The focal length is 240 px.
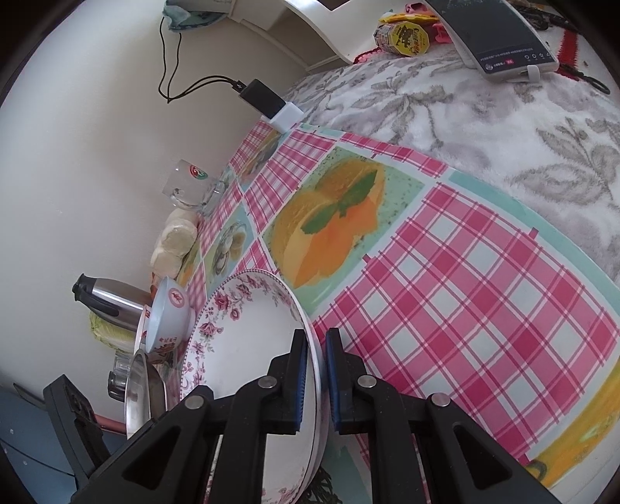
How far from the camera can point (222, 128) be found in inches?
19.91

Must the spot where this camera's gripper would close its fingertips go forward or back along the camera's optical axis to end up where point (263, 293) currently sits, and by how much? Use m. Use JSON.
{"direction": "forward", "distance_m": 0.023}

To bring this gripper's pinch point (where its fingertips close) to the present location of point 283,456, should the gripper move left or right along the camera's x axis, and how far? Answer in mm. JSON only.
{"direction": "left", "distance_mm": 19}

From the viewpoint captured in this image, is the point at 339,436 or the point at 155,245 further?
the point at 155,245

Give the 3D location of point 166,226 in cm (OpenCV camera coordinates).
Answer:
(-31.8, -10.0, 43.2)

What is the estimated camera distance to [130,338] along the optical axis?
0.57 m

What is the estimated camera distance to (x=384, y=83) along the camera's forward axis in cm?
18.6

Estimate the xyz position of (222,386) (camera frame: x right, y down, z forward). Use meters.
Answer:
(-0.073, 0.090, 0.164)

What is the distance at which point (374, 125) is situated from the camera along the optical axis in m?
0.17

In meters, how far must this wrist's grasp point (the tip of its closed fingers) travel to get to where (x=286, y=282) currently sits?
0.06

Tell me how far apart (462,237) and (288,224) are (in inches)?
5.69

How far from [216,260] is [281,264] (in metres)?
0.16

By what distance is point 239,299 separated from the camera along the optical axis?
16.9cm

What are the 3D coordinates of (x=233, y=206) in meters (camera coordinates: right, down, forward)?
(-0.122, -0.101, 0.336)

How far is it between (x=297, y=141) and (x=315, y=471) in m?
0.32

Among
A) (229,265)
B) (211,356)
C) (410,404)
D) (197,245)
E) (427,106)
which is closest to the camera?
(410,404)

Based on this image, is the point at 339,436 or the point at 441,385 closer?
the point at 441,385

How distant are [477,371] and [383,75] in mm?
297

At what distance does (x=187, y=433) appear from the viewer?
0.05 m

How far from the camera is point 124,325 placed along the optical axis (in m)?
0.49

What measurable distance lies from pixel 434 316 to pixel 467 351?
0.02 meters

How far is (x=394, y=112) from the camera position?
0.16 metres

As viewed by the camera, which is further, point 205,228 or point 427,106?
point 205,228

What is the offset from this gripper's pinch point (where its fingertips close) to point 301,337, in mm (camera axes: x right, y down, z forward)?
(-7, -8, -23)

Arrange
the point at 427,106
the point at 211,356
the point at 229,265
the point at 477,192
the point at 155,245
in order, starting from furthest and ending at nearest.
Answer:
1. the point at 155,245
2. the point at 229,265
3. the point at 211,356
4. the point at 427,106
5. the point at 477,192

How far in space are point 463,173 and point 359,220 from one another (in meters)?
0.07

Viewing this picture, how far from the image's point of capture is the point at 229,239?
300 mm
